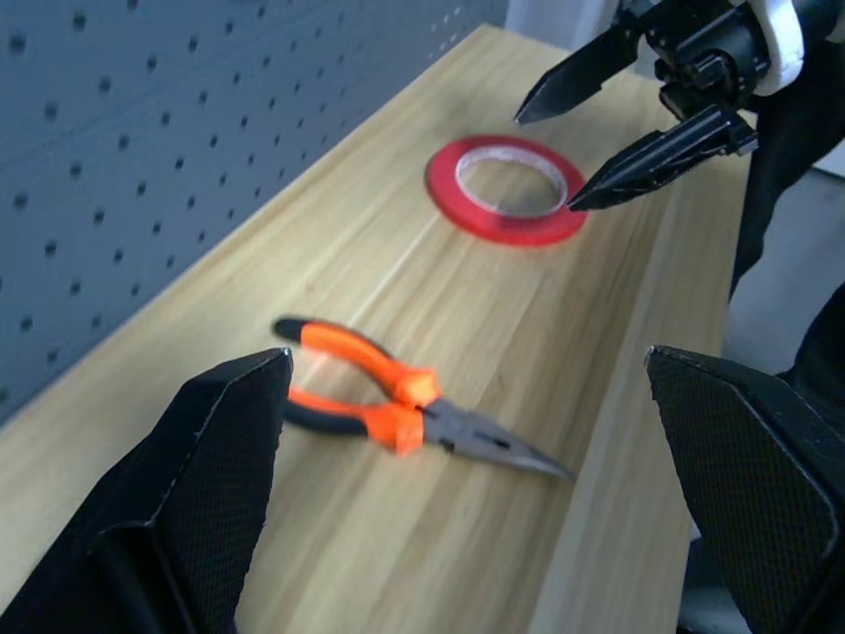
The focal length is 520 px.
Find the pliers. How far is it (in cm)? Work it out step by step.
Position in the image: (417, 416)
Opposite edges: (410, 452), (432, 370)
Apparent size = √((432 − 410)² + (452 − 370)²) = 85 px
True size ≈ 4.1 cm
Distance = focal length × true size ÷ apparent size = 520 × 4.1 ÷ 85 = 25.1 cm
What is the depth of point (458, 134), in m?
0.41
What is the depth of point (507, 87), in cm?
46.0
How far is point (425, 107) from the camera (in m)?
0.42
